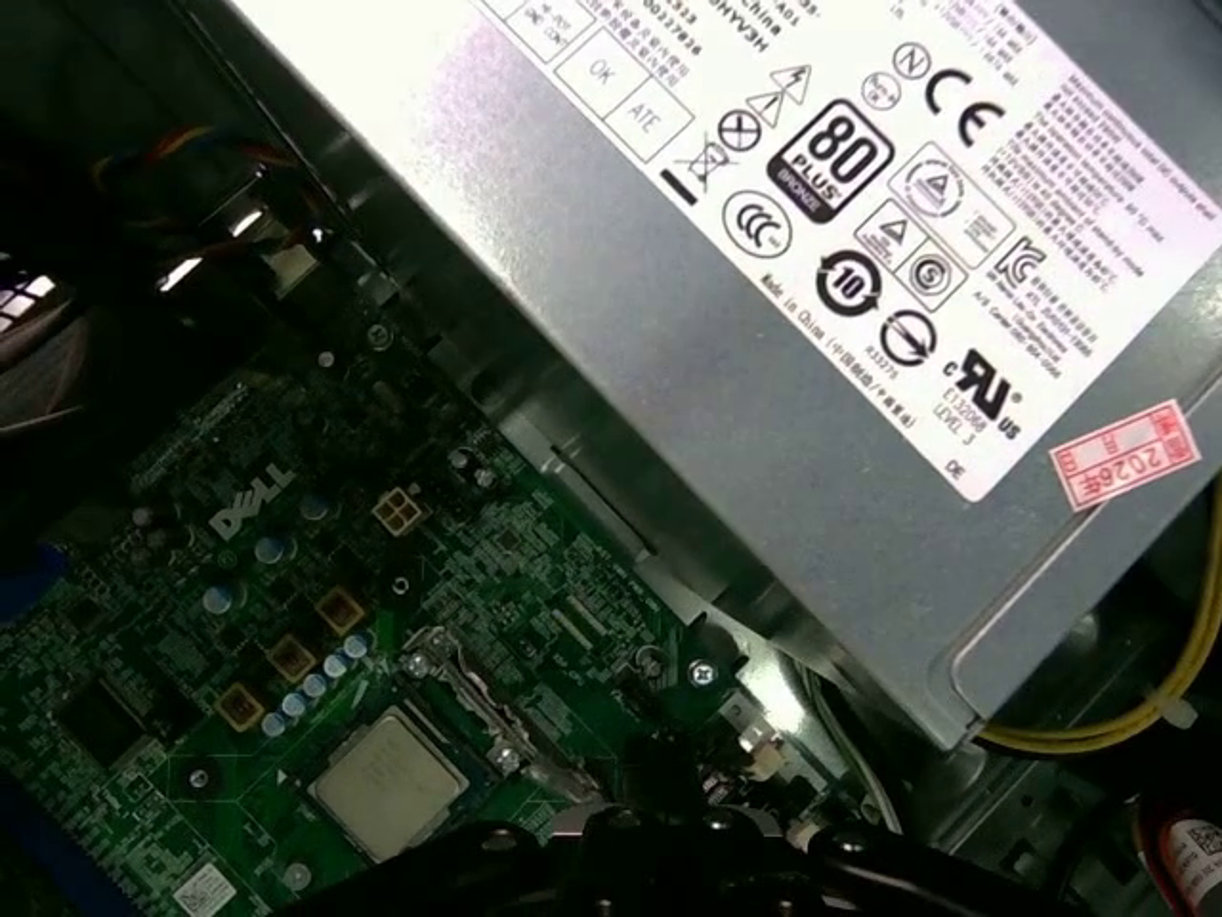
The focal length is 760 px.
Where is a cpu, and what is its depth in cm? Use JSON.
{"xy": [390, 784], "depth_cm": 20.2}
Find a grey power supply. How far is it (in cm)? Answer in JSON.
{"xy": [764, 289], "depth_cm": 7.7}
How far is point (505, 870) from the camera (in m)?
0.086
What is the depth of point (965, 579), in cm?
7.6
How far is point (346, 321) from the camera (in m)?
0.216
